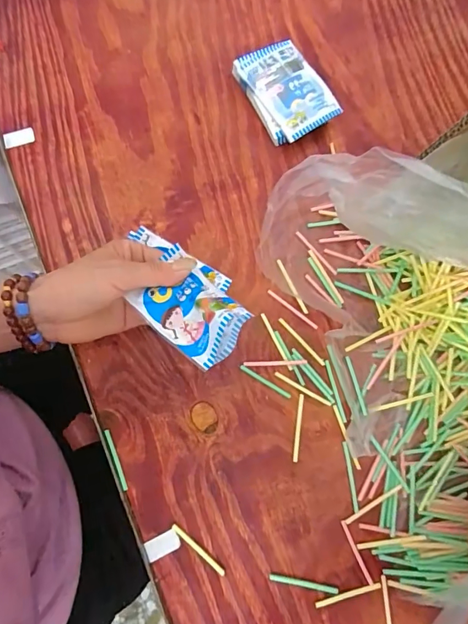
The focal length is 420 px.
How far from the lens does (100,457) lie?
553 millimetres

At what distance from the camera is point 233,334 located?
311 mm

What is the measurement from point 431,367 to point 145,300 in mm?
285

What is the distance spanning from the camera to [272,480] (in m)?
0.404

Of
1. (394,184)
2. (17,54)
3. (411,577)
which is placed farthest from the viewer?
(17,54)

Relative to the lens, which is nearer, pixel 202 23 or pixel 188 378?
pixel 188 378

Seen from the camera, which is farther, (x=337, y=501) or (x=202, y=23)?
(x=202, y=23)

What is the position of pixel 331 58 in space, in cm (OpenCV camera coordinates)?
(11.3, -29.5, 48.4)

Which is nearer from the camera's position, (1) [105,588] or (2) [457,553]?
(2) [457,553]

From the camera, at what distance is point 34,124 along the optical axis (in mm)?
447

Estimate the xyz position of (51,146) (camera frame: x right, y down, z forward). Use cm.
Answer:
(-19.9, -18.0, 44.8)

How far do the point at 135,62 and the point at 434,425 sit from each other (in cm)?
50.0

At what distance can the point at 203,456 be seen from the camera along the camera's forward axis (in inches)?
15.97

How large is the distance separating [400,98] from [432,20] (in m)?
0.121

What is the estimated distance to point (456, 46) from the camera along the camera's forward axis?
0.500 metres

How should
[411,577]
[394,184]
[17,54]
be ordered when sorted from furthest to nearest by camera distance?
[17,54]
[411,577]
[394,184]

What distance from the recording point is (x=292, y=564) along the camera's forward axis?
39.4cm

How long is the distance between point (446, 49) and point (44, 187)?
490mm

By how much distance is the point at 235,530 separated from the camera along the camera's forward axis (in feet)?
1.301

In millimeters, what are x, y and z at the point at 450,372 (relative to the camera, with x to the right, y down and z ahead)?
(210, 58, 420)

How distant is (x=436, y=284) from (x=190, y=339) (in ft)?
0.833

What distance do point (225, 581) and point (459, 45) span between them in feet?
2.078

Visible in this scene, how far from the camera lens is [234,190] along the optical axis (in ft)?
1.472
